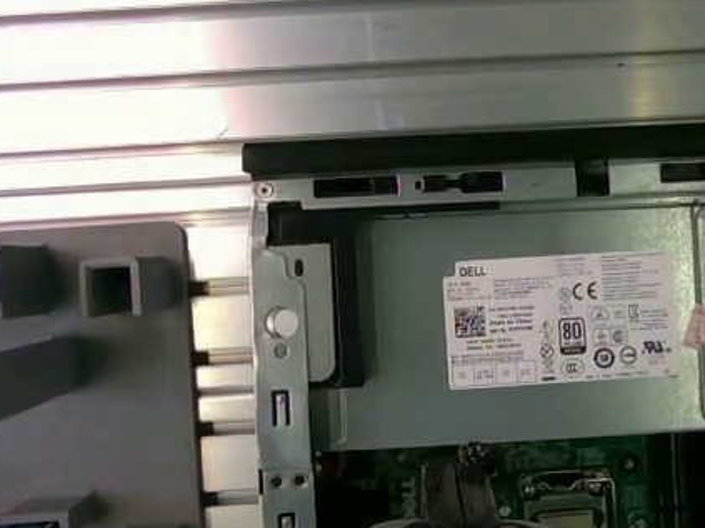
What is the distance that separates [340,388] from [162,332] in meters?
0.190

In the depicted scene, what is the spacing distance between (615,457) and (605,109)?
195 mm

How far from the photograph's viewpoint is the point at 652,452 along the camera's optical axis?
1.149 ft

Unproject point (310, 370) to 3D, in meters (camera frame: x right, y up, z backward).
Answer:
(-0.013, -0.033, -0.209)

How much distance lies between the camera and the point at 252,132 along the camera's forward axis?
14.97 inches

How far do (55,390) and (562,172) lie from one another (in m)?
0.290

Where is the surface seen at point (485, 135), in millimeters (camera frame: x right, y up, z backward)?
(42, 41, -205)

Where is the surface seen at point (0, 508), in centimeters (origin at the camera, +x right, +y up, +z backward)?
(-19.3, -13.5, -38.9)

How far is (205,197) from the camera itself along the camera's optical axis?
0.383 m

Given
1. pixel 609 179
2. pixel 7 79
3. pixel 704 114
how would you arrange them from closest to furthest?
pixel 609 179
pixel 704 114
pixel 7 79

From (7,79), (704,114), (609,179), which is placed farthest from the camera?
(7,79)

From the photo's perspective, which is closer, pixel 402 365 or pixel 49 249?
pixel 402 365

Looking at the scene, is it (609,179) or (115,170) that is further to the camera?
(115,170)

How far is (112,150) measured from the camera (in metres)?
0.387

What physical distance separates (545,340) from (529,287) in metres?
0.019

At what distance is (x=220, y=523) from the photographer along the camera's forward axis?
0.386m

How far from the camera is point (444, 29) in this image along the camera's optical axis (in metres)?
0.371

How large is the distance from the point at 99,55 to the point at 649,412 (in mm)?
343

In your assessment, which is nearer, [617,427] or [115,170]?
[617,427]

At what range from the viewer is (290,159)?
0.208 metres

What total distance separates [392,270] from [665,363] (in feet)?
0.317

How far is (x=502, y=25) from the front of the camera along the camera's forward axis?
0.368 meters

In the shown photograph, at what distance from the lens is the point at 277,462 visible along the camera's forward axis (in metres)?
0.209
